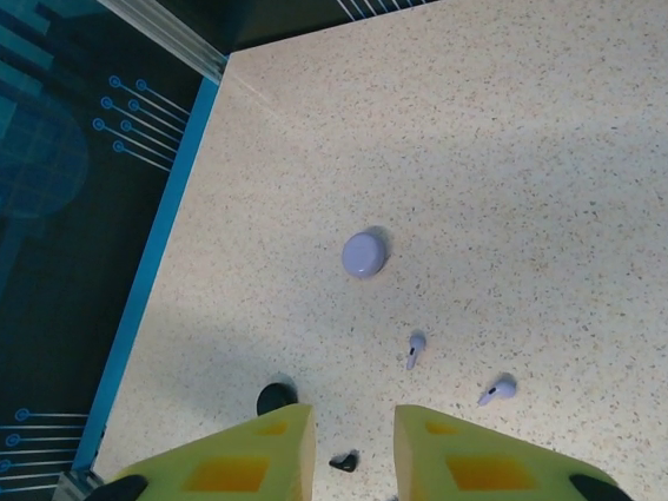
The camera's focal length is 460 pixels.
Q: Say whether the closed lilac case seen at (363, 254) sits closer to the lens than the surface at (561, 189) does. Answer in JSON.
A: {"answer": false}
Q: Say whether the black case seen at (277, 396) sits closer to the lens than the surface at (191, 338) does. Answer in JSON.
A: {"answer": true}
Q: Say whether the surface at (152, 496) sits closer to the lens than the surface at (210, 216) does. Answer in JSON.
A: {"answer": true}
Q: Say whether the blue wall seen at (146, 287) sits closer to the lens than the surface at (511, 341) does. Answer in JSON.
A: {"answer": false}
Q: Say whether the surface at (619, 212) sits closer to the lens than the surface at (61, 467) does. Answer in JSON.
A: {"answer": true}
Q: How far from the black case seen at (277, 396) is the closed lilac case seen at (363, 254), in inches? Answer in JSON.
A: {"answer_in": 7}
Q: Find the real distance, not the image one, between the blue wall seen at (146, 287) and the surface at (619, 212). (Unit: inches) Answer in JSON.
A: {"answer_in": 27}
